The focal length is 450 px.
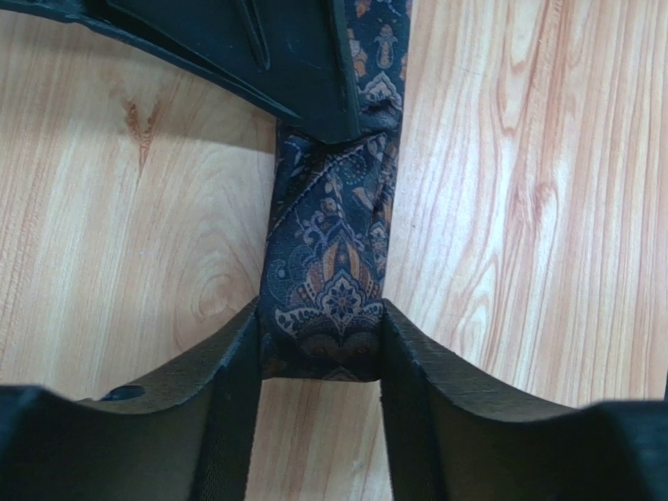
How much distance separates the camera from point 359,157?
0.140m

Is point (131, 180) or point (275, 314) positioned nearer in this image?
point (275, 314)

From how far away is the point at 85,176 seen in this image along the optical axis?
0.151m

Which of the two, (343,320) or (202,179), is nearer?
(343,320)

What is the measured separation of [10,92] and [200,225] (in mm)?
79

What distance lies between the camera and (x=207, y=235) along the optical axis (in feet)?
0.505

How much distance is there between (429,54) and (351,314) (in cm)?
10.1

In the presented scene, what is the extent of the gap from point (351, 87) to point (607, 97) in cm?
10.9

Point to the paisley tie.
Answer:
[332, 261]

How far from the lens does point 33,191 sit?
0.489 feet

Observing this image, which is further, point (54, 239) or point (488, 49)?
point (488, 49)

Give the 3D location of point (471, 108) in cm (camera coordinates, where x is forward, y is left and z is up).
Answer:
(16.6, -5.0, 5.2)

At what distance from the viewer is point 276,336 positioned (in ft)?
0.429

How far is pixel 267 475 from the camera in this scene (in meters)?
0.150

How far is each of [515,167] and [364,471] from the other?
0.121 m

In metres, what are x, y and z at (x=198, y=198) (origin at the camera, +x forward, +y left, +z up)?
(0.154, 0.047, 0.018)

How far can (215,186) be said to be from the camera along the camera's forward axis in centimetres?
15.5

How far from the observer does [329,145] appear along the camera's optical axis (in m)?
0.141
